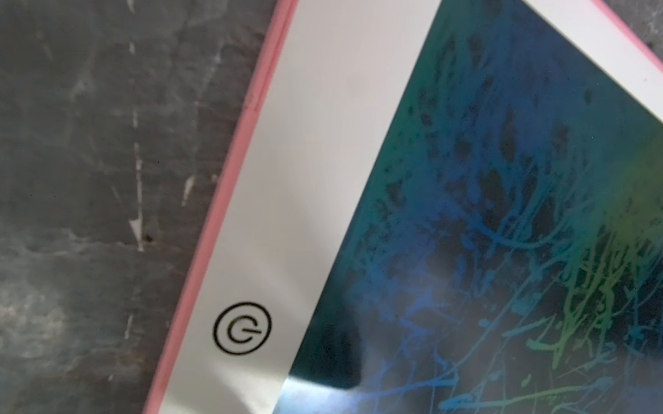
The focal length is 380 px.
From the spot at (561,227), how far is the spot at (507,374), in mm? About 48 millimeters, straight-line.
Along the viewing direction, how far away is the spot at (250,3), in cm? Roughly 7.0 centimeters from the viewpoint.
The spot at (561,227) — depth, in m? 0.113 meters, roughly.
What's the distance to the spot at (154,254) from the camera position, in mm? It's 75 millimeters away.
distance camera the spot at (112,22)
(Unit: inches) Estimated at 2.5 inches.
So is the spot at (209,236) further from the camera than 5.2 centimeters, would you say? Yes
